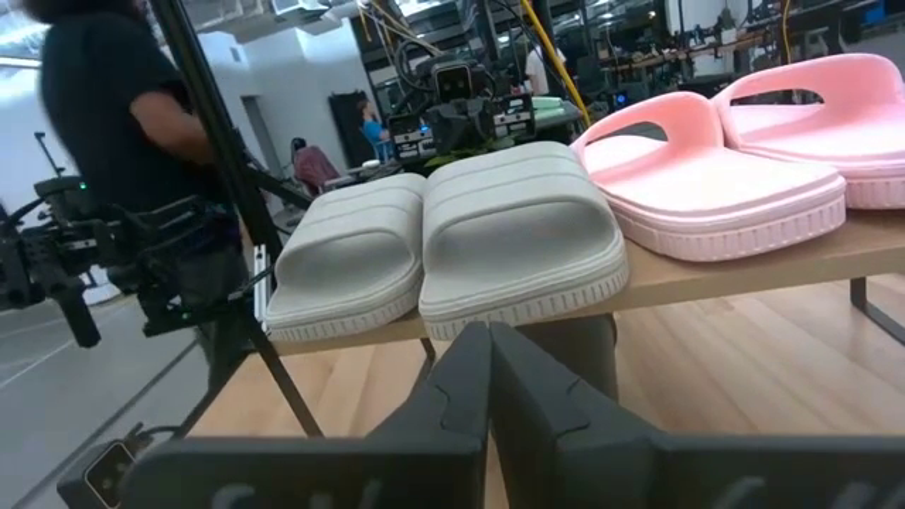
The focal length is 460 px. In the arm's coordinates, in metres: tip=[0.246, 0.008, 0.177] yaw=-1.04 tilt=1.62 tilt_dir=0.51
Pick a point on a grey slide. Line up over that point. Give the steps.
Grey slide: pixel (349, 275)
Spot straight below the gripper: below the picture
Error right in the picture ≈ -0.076 m
Error up in the picture ≈ 0.150 m
Picture right, in the arm's axes = (cos(yaw), sin(yaw)) = (cos(-1.04), sin(-1.04)) = (0.506, -0.862)
Picture up, in the arm's axes = (-sin(yaw), cos(yaw)) = (0.862, 0.506)
Move = error right * picture right + error up * picture up = -0.076 * (0.506, -0.862) + 0.150 * (0.862, 0.506) = (0.091, 0.141) m
Target = tip + move = (0.246, 0.008) + (0.091, 0.141) = (0.337, 0.149) m
Distance to move = sqrt(0.091^2 + 0.141^2) = 0.168 m
Lined up before the move (within 0.02 m)? 0.168 >= 0.02, so no
